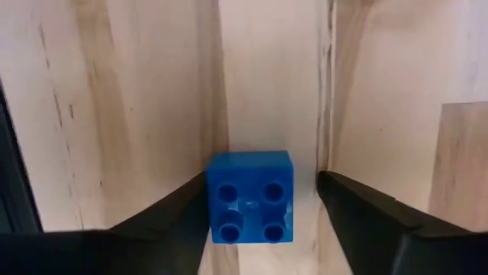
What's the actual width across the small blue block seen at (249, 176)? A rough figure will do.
About 3 cm, judging by the image.
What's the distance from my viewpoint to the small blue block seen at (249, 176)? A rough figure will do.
It's roughly 9 cm from the lens.
